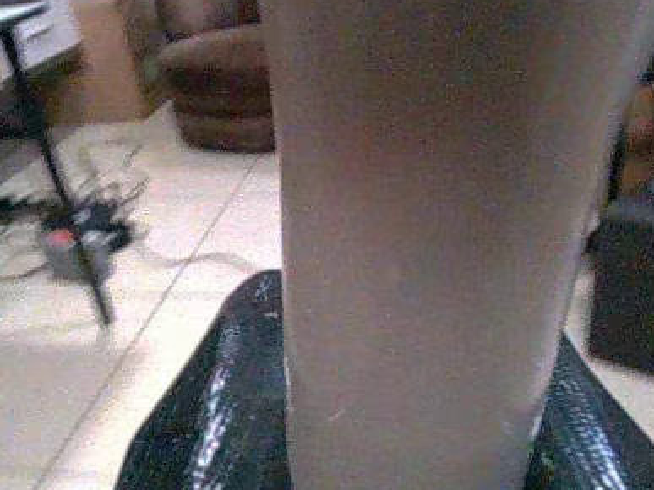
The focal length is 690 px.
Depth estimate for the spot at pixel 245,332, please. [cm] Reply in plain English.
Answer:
Along the camera's viewing axis, the spot at pixel 245,332 is 7.0 cm out.
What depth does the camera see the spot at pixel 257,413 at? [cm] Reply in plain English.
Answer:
The depth of the spot at pixel 257,413 is 6.1 cm.
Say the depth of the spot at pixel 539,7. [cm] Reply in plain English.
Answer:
Judging by eye, the spot at pixel 539,7 is 4.6 cm from the camera.
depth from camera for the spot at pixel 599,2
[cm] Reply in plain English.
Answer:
The spot at pixel 599,2 appears at a camera distance of 4.6 cm.
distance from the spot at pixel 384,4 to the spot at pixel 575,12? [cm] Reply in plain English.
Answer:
The vector from the spot at pixel 384,4 to the spot at pixel 575,12 has a length of 1.3 cm.
